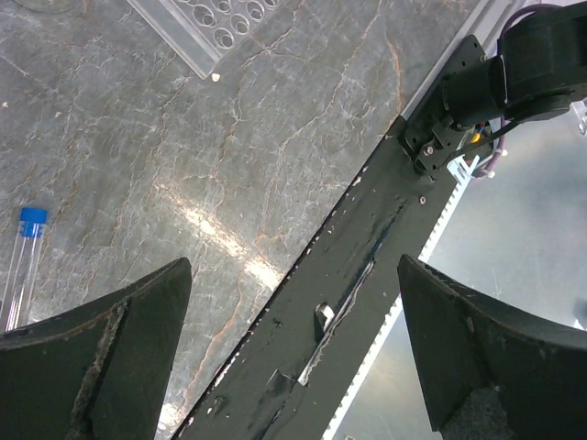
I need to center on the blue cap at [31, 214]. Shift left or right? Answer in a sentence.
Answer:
Compared with the jaws, the blue cap at [31, 214] is off to the left.
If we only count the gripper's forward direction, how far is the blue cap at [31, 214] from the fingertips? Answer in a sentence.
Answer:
The along-axis distance from the fingertips to the blue cap at [31, 214] works out to 5.5 cm.
